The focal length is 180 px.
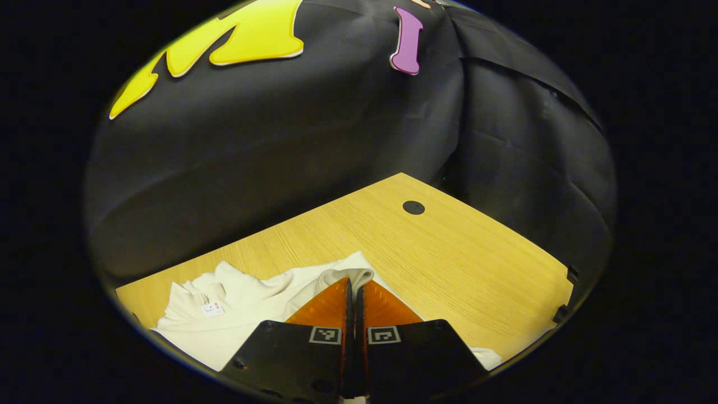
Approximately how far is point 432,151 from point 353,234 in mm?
474

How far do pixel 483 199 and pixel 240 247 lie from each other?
0.83m

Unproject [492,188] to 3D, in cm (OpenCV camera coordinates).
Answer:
(55.1, -8.1, 57.4)

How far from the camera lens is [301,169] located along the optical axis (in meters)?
0.32

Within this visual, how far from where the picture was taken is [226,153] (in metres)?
0.21

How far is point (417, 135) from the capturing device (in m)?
0.51

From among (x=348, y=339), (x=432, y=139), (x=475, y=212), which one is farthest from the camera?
(x=432, y=139)

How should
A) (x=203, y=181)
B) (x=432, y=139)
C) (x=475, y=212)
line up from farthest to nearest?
(x=432, y=139), (x=475, y=212), (x=203, y=181)

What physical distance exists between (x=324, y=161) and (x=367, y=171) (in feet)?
0.47

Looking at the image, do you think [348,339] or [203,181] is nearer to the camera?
[348,339]

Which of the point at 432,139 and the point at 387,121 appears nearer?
the point at 387,121

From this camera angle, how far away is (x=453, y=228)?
1.118ft

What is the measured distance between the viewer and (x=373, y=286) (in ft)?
0.41

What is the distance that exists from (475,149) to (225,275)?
87.9cm

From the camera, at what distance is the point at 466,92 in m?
0.51

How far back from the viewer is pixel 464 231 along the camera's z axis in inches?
13.07

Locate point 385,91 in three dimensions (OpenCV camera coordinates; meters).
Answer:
(0.065, -0.298, 0.329)

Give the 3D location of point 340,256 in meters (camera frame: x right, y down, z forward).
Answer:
(-0.028, 0.094, 0.283)

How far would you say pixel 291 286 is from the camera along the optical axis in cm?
22.1

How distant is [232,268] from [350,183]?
336mm

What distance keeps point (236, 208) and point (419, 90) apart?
0.57 m

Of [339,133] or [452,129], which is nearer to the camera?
[339,133]

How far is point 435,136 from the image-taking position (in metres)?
0.55
